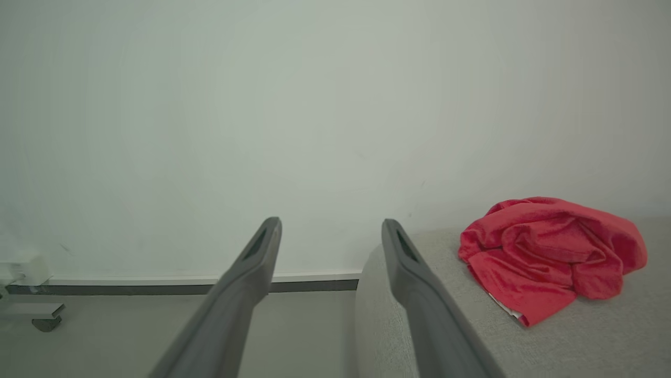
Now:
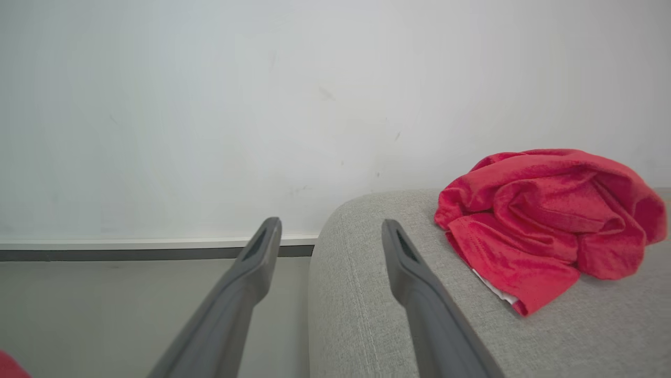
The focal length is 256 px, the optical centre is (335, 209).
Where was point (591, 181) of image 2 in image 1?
[575, 223]
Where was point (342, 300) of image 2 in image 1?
[387, 319]
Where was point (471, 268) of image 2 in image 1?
[487, 292]
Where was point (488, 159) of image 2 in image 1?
[499, 206]
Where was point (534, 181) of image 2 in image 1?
[529, 225]
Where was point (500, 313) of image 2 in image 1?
[510, 325]
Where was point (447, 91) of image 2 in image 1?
[466, 141]
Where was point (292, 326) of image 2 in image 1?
[339, 354]
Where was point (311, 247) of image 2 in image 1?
[356, 280]
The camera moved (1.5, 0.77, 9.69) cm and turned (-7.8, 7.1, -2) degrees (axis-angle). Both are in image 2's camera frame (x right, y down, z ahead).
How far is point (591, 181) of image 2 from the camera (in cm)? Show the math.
Match in image 1: (575, 223)
Lens distortion: too large to triangulate
Depth by eye ≈ 20.0 cm
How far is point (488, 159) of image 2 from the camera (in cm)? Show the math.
Match in image 1: (499, 206)
Lens distortion: small
Corrected for the turn = (499, 206) rotated by (7.8, -7.1, 2) degrees = (459, 177)
Shift in x = 459 − 488 = -29 px
Pixels from centre = 459 − 335 = 124 px
Depth = (focal length × move right − pixels from centre × move ahead) ÷ shift = (256 × 1.5 − 124 × 9.69) ÷ (-29) = (384 − 1201.56) ÷ (-29) = -817.56 ÷ (-29) = 28.2 cm
